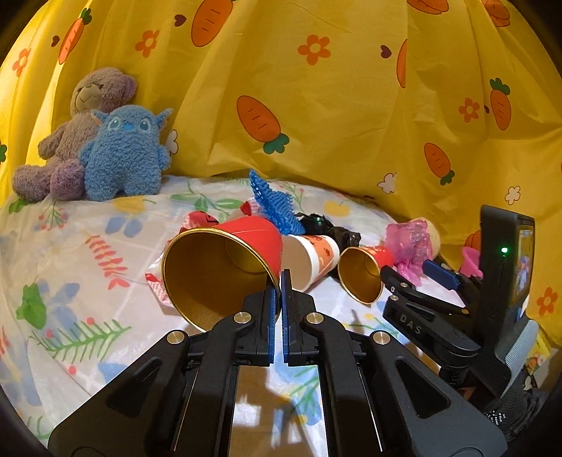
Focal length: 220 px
Going straight from the red paper cup @ (225, 267) to point (123, 182) covers 32.2 cm.
Going straight from point (379, 82) to point (300, 206) covers 33.3 cm.
Going straight from point (230, 353) to point (254, 343) covers 1.2 cm.
Going straight from point (242, 253) to point (313, 347) covers 11.2 cm.
Point (379, 82) appears at a camera distance of 34.2 cm.
Relative to the camera, point (254, 343) sits at a depth of 7.0 cm.
Of the two, point (300, 206) and the red paper cup @ (225, 267), the one nearest the camera is the red paper cup @ (225, 267).
